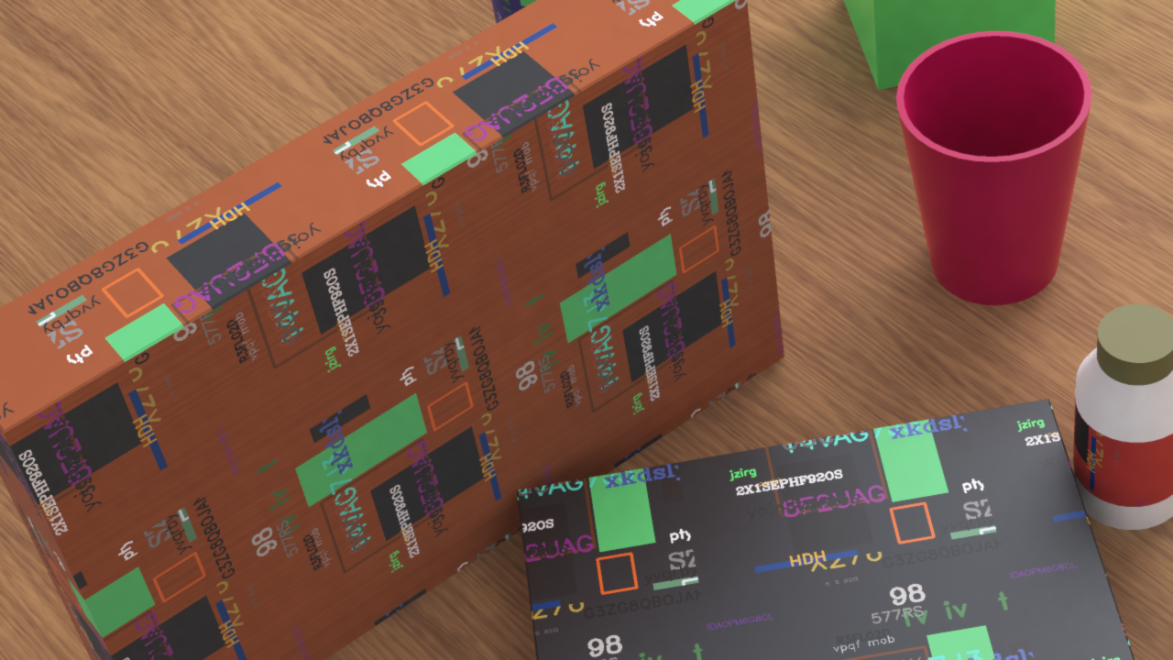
the depth at the cup near <1003, 199>? -> The depth is 990mm.
depth of the bottle near <1126, 420> -> It's 914mm away.
So is pixel <434, 81> further from the camera than 2000mm, would you say? Reply YES or NO. -> NO
With pixel <487, 453> as zero, what's the depth of pixel <916, 25>? -> Pixel <916, 25> sits 168mm further back.
Of pixel <1066, 8> and pixel <462, 325>, is the latter farther from the camera? Reply YES or NO. -> NO
I'd like to know the distance between the cup near <1003, 199> and the bottle near <1126, 420>. -> I get 122mm.
Depth estimate for pixel <641, 596>, please. -> 936mm or so.
Does pixel <219, 18> fall at a range of less than 700mm from the camera? Reply YES or NO. -> NO
